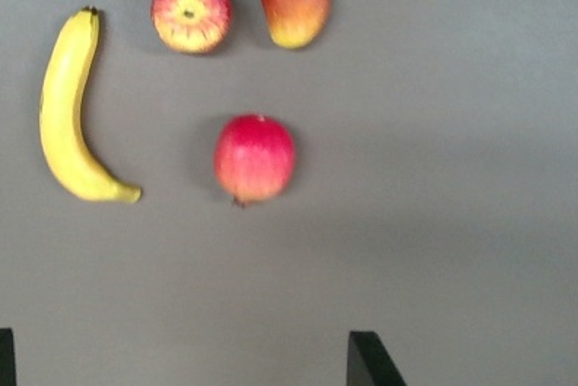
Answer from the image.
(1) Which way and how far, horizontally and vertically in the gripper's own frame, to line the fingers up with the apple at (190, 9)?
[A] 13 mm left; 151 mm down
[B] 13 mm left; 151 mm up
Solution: B
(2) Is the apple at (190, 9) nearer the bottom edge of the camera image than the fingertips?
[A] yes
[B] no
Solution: B
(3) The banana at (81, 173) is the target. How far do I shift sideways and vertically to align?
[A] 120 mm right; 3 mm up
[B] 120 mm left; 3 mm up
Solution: B
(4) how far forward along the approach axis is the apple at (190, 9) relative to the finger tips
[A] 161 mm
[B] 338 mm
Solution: B
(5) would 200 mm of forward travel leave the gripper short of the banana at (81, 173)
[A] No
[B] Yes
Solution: B
